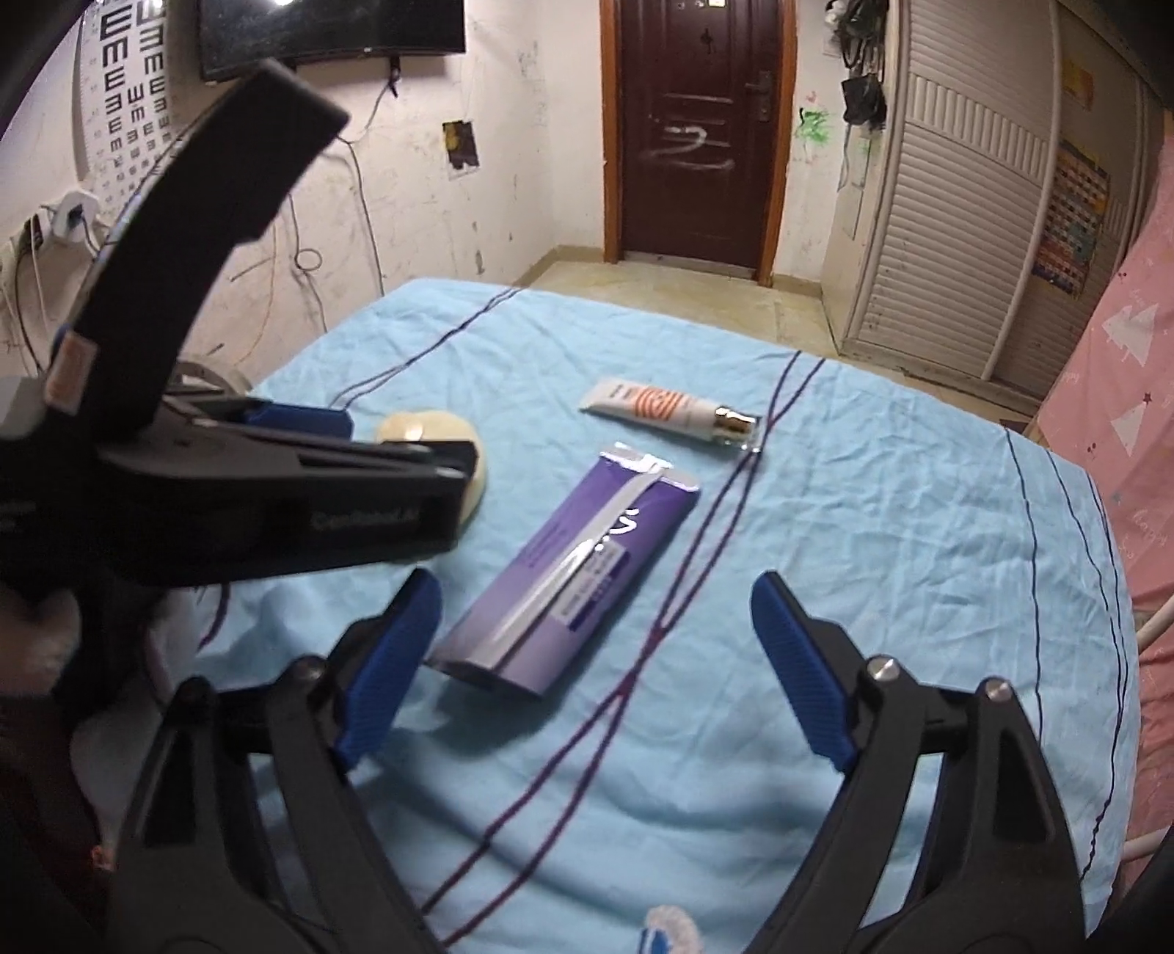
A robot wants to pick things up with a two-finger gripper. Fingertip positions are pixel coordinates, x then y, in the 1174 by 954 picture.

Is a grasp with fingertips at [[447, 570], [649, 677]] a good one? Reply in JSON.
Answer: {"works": true}

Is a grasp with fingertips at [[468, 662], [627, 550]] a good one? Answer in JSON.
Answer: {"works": false, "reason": "too_narrow"}

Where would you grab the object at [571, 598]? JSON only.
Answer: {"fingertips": [[510, 534], [655, 604]]}

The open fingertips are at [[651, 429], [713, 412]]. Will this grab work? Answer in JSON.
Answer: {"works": false, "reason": "slips"}

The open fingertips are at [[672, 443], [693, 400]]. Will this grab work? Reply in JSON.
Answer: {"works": true}

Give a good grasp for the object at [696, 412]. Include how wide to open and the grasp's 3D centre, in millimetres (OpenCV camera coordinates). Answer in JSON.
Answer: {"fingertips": [[649, 458], [704, 391]], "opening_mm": 59, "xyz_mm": [40, -19, 208]}

